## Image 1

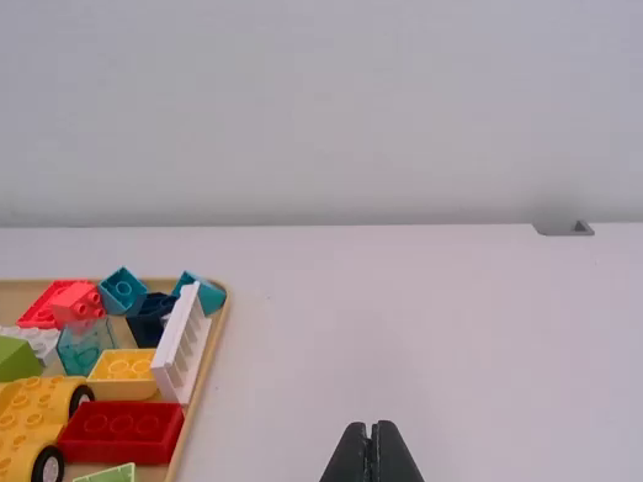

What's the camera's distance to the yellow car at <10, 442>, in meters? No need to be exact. approximately 0.28m
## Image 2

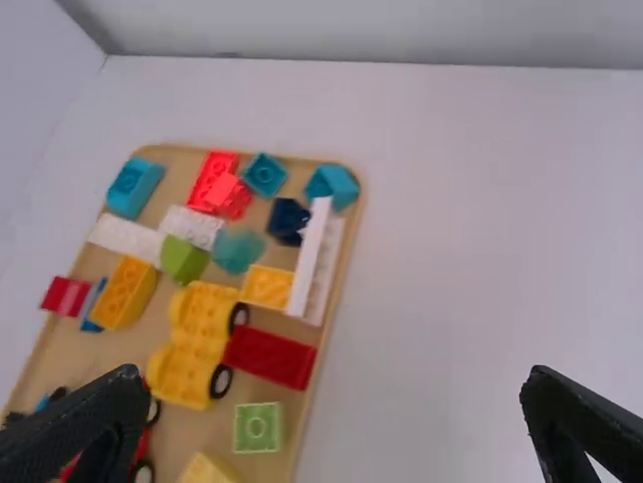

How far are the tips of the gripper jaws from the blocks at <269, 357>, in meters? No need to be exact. approximately 0.21m
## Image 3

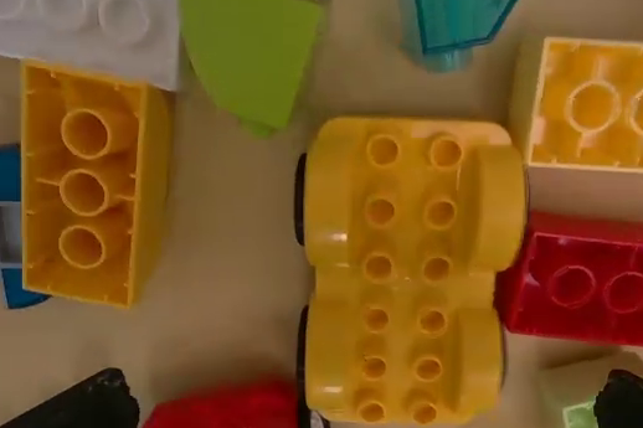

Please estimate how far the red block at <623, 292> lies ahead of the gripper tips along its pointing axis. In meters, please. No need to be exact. approximately 0.05m
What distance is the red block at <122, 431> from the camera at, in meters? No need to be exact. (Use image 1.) approximately 0.29m
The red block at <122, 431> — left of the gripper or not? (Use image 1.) yes
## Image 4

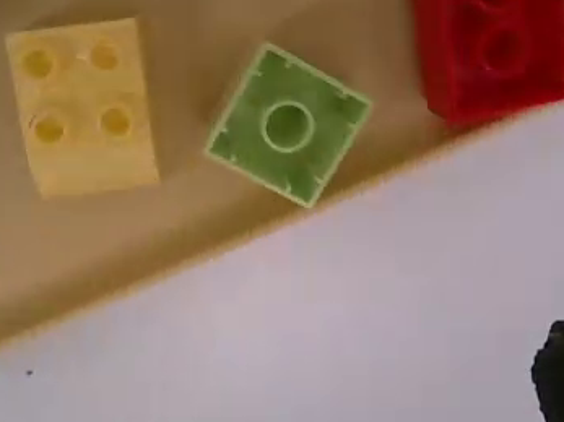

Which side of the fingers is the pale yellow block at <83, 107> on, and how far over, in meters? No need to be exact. left: 0.04m
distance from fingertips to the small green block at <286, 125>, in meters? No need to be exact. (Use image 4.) approximately 0.08m
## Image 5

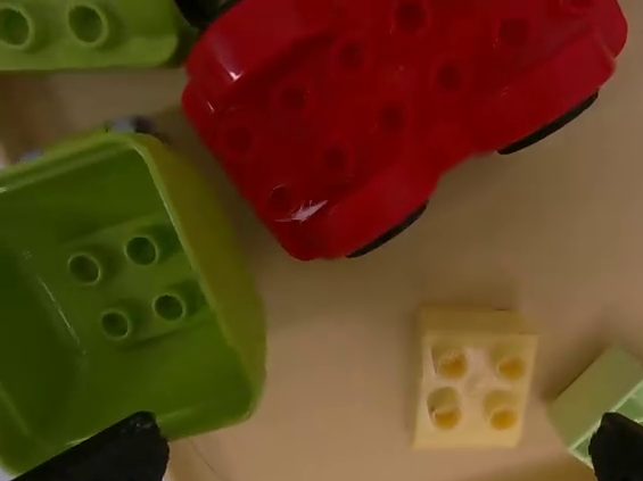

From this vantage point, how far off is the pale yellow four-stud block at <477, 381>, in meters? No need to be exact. approximately 0.13m
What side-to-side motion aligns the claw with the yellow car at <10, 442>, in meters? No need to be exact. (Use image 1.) left: 0.21m
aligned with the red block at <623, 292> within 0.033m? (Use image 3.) no
